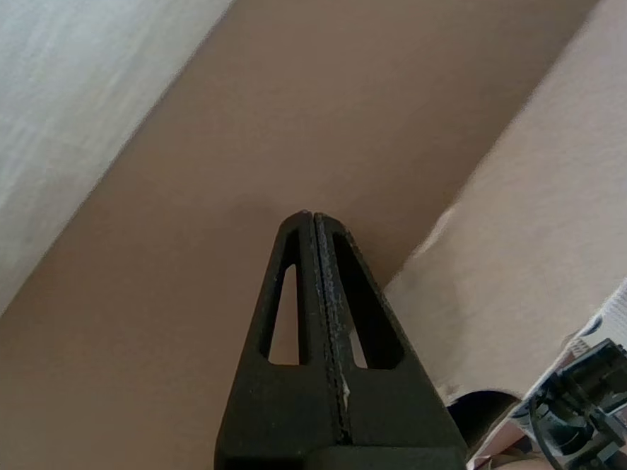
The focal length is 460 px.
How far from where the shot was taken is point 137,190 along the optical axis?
173 mm

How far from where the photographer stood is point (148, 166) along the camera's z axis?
17.4cm

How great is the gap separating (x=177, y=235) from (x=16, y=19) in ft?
0.262

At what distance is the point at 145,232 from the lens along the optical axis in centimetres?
16.9

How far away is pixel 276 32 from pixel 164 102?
0.050m

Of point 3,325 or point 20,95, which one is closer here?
point 20,95

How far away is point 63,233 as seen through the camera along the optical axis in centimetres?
18.4

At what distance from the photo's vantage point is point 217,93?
0.168 metres

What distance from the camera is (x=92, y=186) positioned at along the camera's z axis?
179mm

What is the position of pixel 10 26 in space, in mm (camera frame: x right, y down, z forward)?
(-82, -56, 118)

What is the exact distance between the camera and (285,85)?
15.9cm

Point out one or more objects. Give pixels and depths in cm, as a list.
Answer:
- shoebox (216,198): 16.0 cm

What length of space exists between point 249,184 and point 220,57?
5.2 cm

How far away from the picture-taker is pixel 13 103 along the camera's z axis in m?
0.133

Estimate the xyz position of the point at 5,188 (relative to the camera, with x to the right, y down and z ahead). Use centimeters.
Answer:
(-10.7, -1.6, 15.0)

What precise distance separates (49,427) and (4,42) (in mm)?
136
